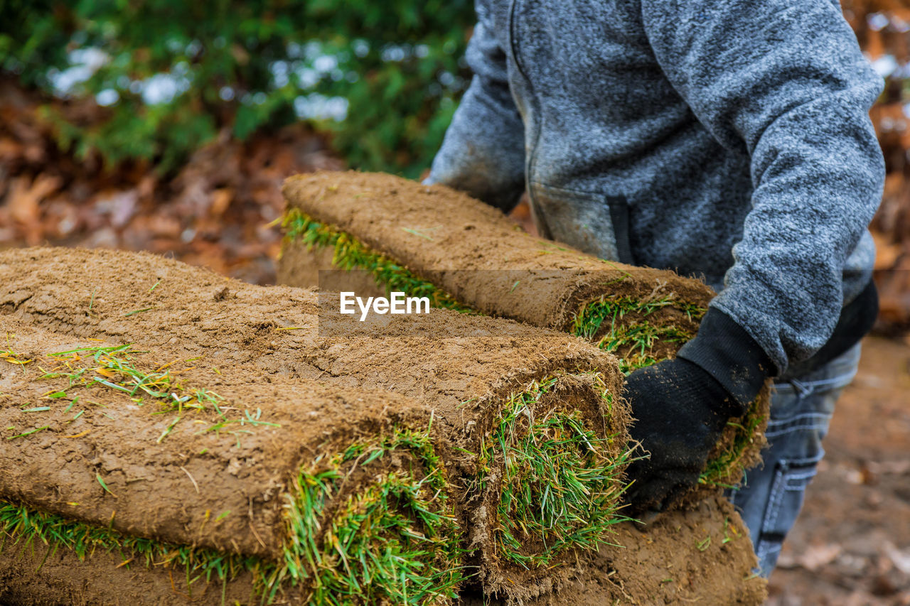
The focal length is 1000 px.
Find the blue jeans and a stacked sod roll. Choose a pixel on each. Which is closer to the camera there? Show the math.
Blue jeans: at (790, 454), depth ≈ 108.6 cm
Stacked sod roll: at (500, 278), depth ≈ 94.0 cm
Comparison: 94.0 < 108.6
Closer to the camera: stacked sod roll
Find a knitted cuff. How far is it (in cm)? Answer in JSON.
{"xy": [729, 356], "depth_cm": 85.5}
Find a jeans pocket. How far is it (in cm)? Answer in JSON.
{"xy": [783, 507], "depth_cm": 109.1}
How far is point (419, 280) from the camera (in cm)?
102.3
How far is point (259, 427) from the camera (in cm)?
69.9
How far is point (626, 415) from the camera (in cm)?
83.8
